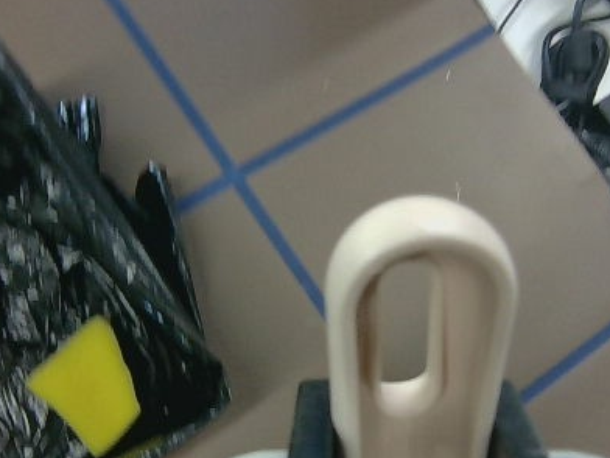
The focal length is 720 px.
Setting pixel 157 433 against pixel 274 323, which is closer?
pixel 157 433

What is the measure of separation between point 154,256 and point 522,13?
394mm

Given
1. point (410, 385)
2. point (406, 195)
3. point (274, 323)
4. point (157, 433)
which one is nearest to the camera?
point (410, 385)

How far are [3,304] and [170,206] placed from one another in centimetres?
11.8

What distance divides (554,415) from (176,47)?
14.84 inches

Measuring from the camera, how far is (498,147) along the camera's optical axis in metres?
0.550

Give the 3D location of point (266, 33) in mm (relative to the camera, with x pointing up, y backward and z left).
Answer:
(147, -552, 28)

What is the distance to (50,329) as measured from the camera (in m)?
0.453

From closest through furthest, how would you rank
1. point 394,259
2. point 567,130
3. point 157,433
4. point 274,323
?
1. point 394,259
2. point 157,433
3. point 274,323
4. point 567,130

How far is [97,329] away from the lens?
17.86 inches

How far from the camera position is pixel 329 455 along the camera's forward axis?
0.124 meters

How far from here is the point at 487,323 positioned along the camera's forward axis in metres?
0.124

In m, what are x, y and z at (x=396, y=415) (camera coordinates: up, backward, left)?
(-0.037, -0.142, -0.018)

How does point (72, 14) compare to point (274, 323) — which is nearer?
point (274, 323)

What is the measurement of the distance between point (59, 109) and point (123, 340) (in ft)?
0.550

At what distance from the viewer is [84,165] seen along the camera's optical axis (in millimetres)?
439

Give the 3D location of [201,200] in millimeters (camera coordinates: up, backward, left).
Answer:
(20, -503, 71)

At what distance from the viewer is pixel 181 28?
1.780ft

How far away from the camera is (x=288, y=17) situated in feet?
1.831

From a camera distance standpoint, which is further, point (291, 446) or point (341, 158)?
point (341, 158)

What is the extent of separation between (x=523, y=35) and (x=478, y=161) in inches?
6.29

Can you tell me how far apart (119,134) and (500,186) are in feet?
0.916

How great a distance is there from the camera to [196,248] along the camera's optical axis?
19.35 inches
